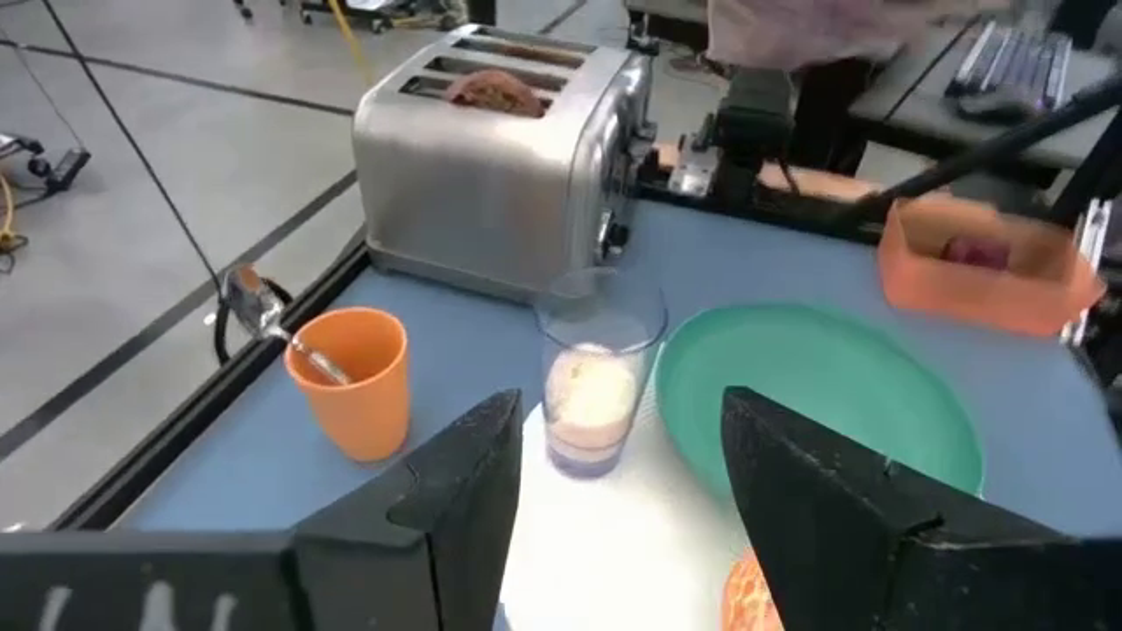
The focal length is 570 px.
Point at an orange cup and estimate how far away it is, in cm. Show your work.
Pixel: (356, 333)
Edge pixels: (343, 309), (351, 458)
Span in the image = sqrt((351 - 343)^2 + (458 - 309)^2) = 149 px
Physical span: about 11.3 cm
Depth = focal length * physical span / span in the image = 570 * 11.3 / 149 = 43.2 cm
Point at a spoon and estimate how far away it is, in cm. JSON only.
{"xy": [255, 304], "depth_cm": 35.6}
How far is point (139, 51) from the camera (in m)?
3.419
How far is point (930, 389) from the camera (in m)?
0.481
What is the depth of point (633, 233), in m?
0.692
